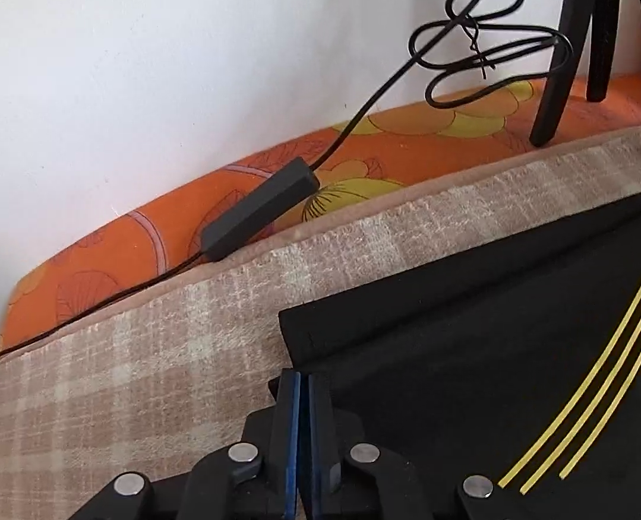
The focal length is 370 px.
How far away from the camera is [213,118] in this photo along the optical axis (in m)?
0.254

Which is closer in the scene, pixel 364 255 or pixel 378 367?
pixel 378 367

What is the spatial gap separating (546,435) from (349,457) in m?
0.094

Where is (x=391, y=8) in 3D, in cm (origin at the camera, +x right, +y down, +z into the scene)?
(5.3, -18.3, 21.7)

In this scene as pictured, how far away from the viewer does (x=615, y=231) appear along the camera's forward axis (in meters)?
0.148

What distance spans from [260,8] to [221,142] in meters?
0.111

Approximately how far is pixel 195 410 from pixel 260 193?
12.7cm

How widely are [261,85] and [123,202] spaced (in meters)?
0.153

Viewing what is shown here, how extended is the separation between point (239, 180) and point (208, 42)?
0.108 m

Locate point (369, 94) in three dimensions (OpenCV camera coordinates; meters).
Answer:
(0.040, -0.132, 0.269)

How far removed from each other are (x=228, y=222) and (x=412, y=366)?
0.445 feet

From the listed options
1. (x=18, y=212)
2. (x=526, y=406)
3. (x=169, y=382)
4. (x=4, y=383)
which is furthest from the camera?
(x=18, y=212)

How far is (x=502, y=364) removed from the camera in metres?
0.131

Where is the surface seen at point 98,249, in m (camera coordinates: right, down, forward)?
(-0.189, -0.012, 0.271)

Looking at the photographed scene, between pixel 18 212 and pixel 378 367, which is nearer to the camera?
pixel 378 367

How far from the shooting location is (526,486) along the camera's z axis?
10.2 cm

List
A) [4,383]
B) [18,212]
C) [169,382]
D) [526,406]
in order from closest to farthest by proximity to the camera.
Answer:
1. [526,406]
2. [169,382]
3. [4,383]
4. [18,212]

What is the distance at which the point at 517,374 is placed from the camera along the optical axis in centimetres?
12.8

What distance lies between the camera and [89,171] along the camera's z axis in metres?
0.249

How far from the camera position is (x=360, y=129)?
267mm

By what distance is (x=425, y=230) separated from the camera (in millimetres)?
183

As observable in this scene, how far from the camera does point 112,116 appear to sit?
0.225 metres

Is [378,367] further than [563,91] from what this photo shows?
No
